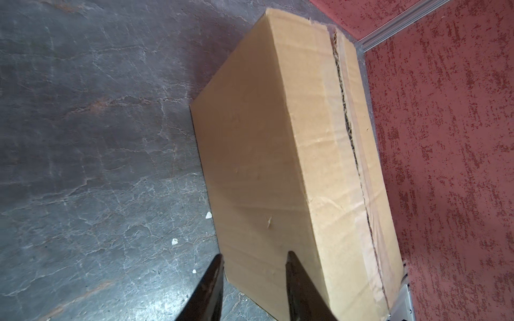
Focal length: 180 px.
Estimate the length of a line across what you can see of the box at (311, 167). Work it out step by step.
Actual size ≈ 19.7 cm
Edge pixels: (207, 190), (377, 153)
Size in pixels = √((377 - 207)² + (190 - 153)²) = 174 px
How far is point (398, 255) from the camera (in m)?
0.189
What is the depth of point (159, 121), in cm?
22.4
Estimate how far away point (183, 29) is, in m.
0.261
